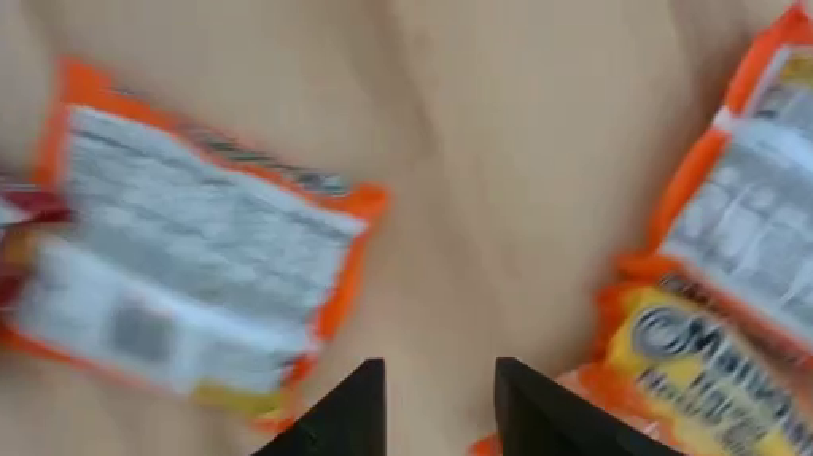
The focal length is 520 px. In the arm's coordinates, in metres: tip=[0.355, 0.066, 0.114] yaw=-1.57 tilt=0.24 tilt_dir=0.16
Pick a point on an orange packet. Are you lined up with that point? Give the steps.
Orange packet: at (777, 243)
Spot straight below the gripper: (431, 297)
Gap right in the picture ≈ 0.130 m
Gap up in the picture ≈ 0.026 m
Picture right, in the arm's axes = (cos(yaw), sin(yaw)) = (cos(-1.57), sin(-1.57)) = (0.001, -1.000)
Picture up, in the arm's axes = (-sin(yaw), cos(yaw)) = (1.000, 0.001)
Move = gap right × picture right + gap up × picture up = 0.130 × (0.001, -1.000) + 0.026 × (1.000, 0.001) = (0.026, -0.130) m
Target = tip + move = (0.355, 0.066) + (0.026, -0.130) = (0.381, -0.064) m
Distance to move = √(0.026² + (-0.130)²) = 0.133 m
Lined up (within 0.02 m)? 0.133 ≥ 0.02, so no
